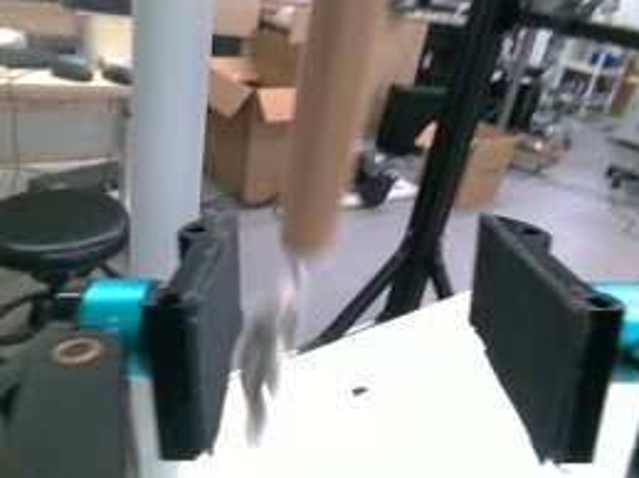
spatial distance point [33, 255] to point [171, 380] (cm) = 109.8
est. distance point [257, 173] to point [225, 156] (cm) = 19.7
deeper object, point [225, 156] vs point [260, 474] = point [225, 156]
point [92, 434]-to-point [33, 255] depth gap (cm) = 97.8
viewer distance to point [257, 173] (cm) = 231.5
